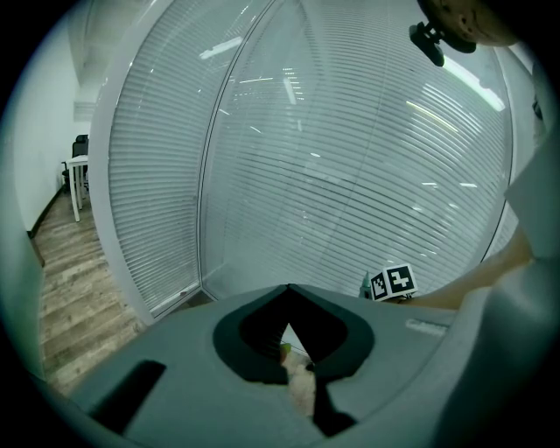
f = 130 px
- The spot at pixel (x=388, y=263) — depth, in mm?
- The spot at pixel (x=388, y=263) sits about 370 mm away.
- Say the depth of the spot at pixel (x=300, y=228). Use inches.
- It's roughly 18.1 in from the lens.
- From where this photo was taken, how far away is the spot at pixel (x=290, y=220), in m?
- Approximately 0.468 m.
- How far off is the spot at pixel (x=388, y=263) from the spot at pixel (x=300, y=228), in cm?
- It comes to 32.9 cm.
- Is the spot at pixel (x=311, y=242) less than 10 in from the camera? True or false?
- False
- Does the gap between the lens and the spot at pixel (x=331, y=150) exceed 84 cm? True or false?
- False
